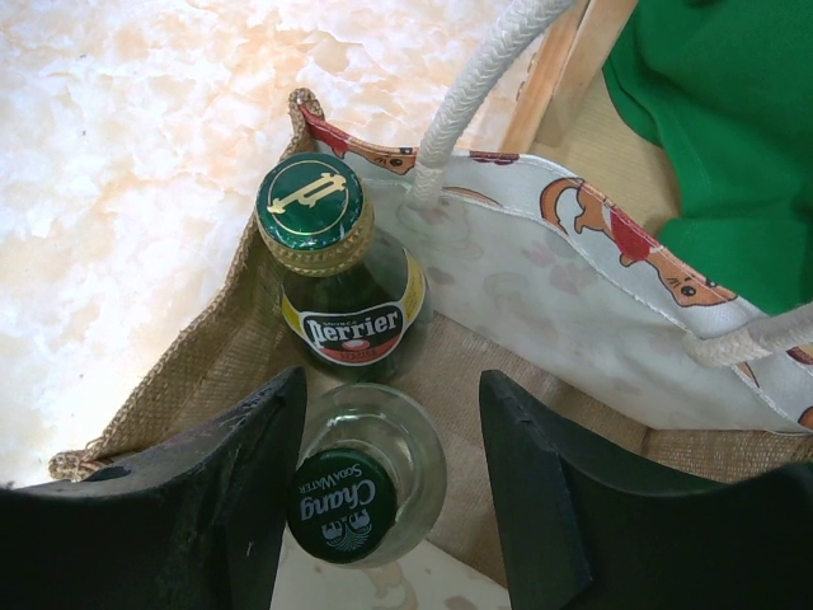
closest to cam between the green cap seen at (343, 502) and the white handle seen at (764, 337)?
The green cap
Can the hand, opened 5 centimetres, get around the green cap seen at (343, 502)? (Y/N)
Y
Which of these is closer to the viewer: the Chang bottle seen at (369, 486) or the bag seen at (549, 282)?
The Chang bottle
